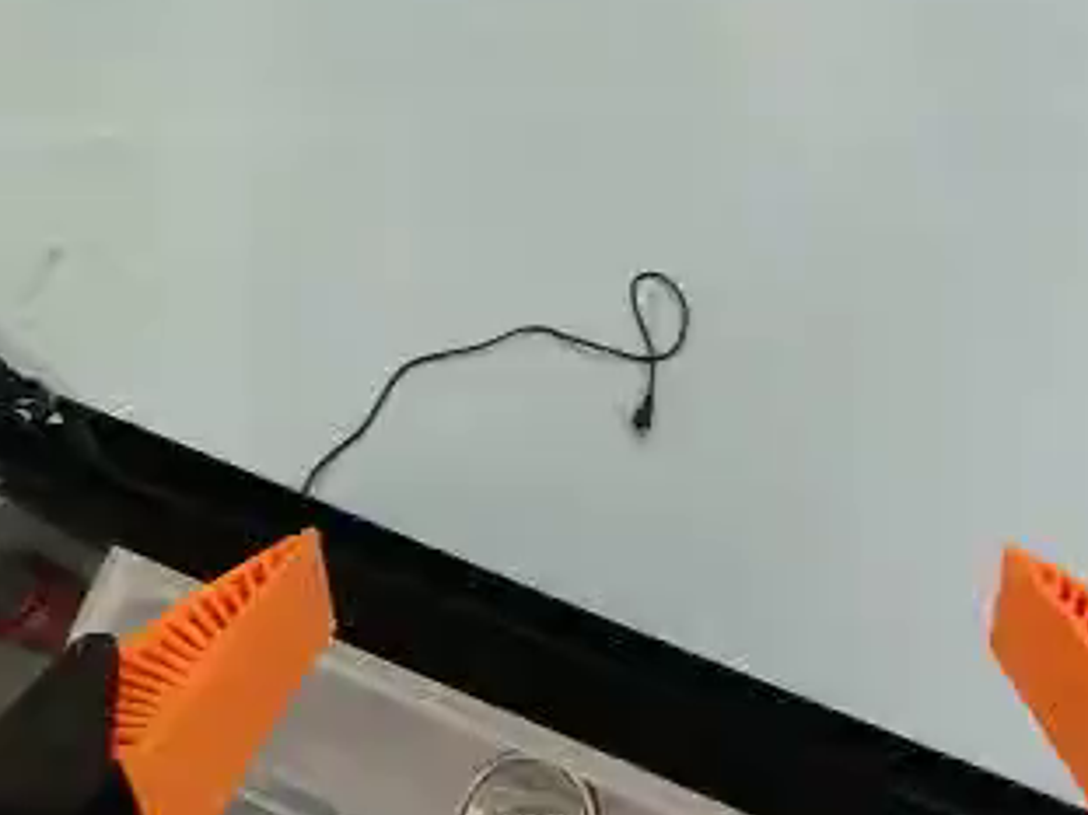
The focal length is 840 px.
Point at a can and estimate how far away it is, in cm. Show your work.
Location: (26, 599)
Endpoints: (2, 642), (37, 555)
Size in the image = sqrt((37 - 2)**2 + (642 - 555)**2) = 94 px
Actual size ~ 6.1 cm
Depth = focal length * actual size / size in the image = 840 * 6.1 / 94 = 54.5 cm
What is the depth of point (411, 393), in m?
1.24
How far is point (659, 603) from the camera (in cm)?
111.3
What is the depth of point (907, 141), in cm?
155.4
